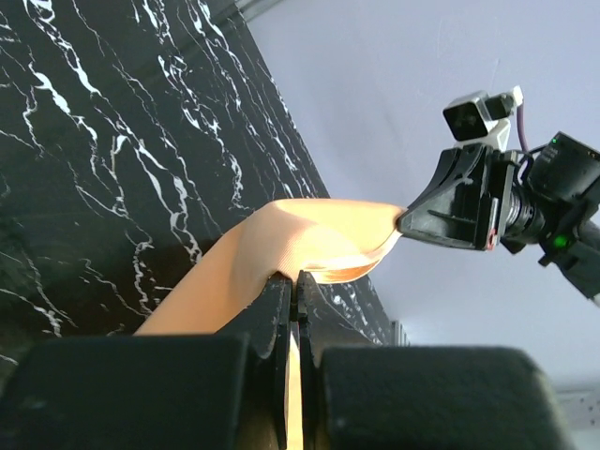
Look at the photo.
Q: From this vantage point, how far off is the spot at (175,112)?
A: Close to 354 mm.
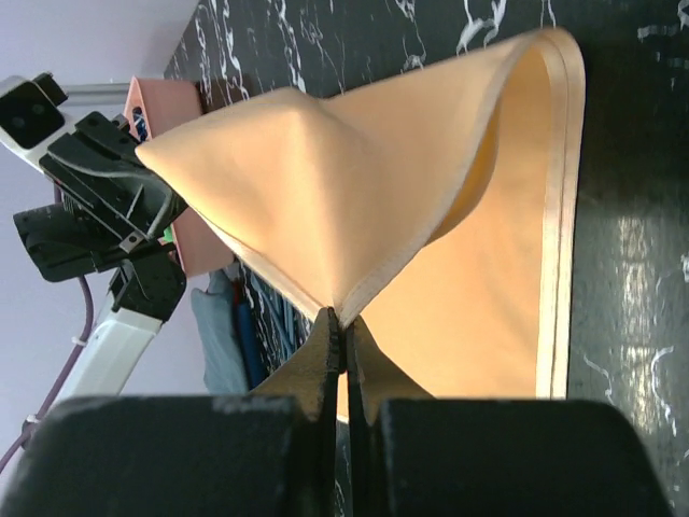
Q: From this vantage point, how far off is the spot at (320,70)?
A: Close to 346 mm.
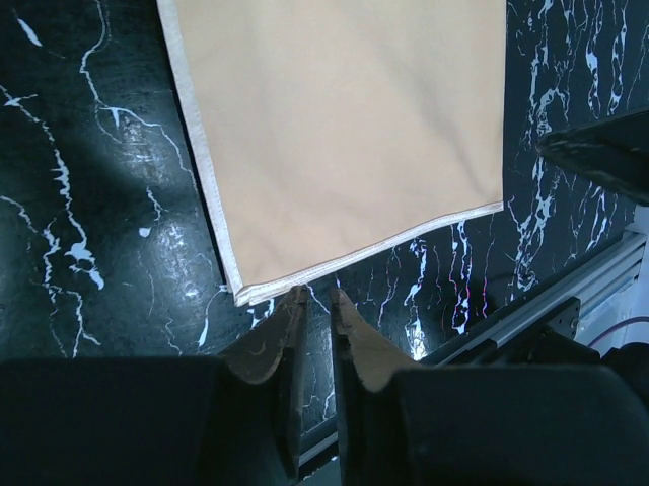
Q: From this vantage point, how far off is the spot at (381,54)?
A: Close to 252 mm.
